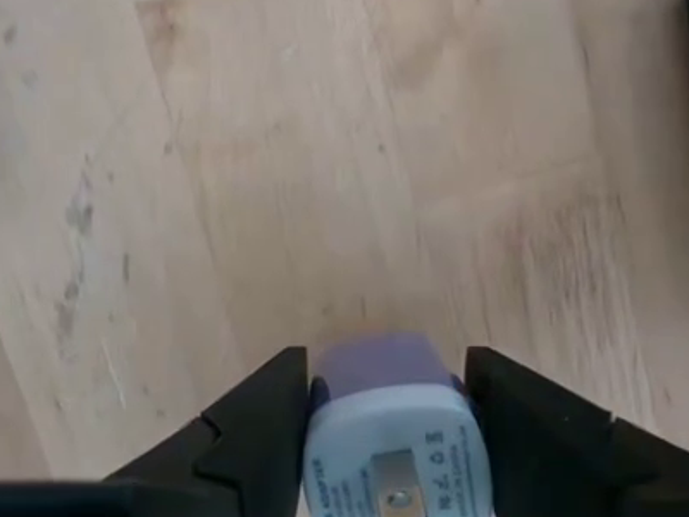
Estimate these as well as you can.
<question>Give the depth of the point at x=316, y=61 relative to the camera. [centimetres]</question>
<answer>9.6 cm</answer>
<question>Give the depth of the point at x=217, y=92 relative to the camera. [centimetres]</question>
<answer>9.3 cm</answer>
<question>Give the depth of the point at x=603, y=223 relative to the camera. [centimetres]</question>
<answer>10.9 cm</answer>
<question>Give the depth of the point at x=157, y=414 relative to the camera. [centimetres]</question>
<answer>9.6 cm</answer>
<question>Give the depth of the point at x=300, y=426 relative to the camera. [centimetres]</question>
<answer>9.1 cm</answer>
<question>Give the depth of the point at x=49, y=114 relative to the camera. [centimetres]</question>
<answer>8.8 cm</answer>
